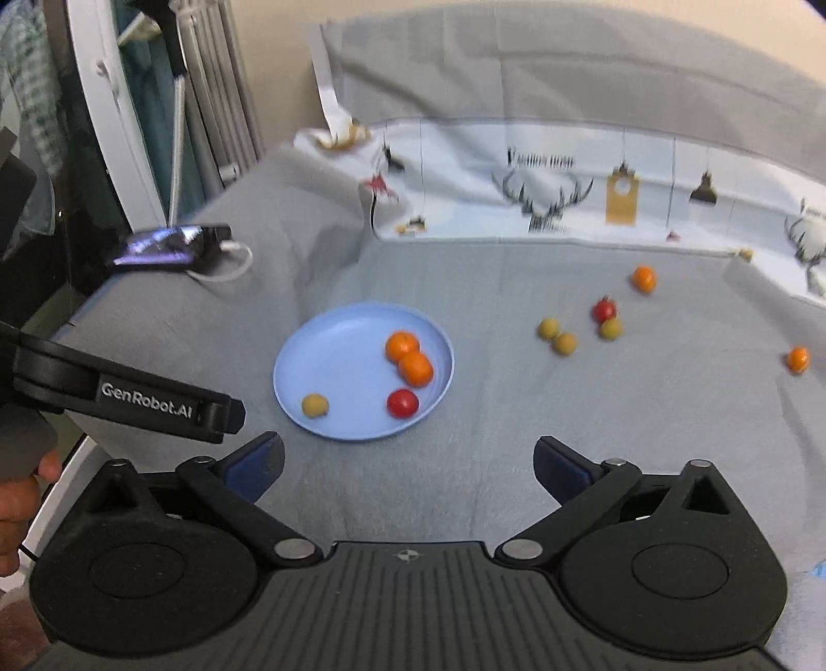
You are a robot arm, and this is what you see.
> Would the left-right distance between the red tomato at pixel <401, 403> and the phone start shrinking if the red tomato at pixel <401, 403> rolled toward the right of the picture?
No.
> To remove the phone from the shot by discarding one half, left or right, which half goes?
Left.
